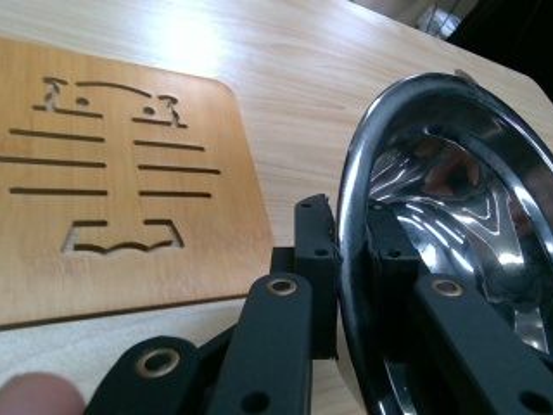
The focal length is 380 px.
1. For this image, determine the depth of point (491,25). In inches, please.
50.9
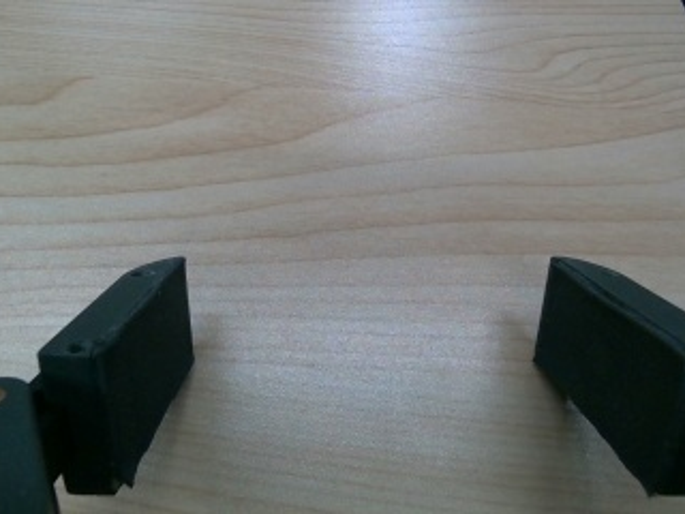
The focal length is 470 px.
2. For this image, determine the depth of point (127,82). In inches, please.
6.9
